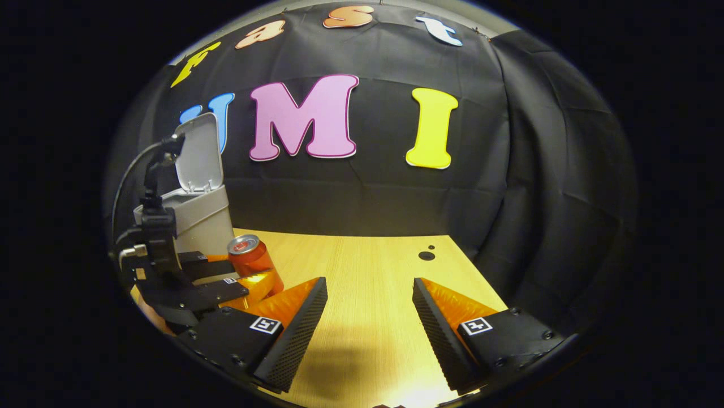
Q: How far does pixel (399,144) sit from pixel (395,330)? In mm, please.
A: 543 mm
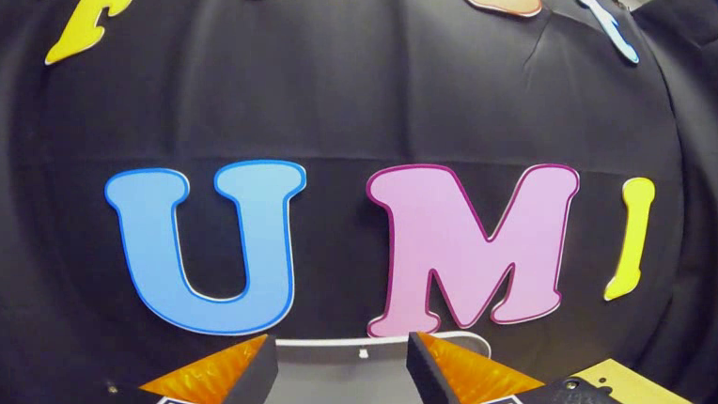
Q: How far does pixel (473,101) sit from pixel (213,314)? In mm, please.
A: 558 mm
